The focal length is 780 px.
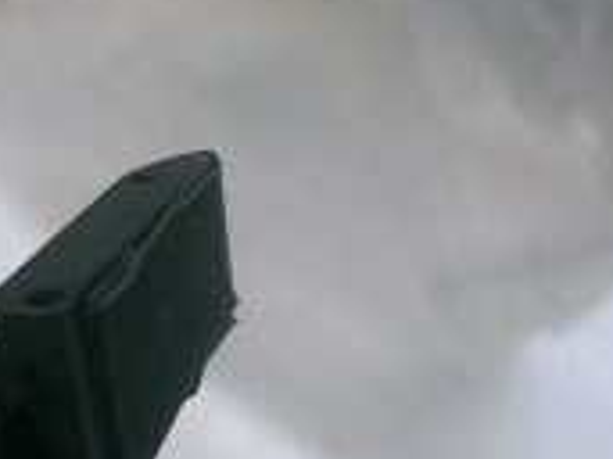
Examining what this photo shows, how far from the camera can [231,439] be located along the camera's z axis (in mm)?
260

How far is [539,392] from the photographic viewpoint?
28.6 centimetres

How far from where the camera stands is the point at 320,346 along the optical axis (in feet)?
0.96

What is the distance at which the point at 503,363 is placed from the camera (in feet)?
0.96

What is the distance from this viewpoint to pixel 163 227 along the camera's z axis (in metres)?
0.09

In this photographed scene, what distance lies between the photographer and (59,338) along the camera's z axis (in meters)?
0.07

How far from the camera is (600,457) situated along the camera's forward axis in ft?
0.87

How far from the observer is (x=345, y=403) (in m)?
0.27

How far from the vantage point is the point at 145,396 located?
82 mm
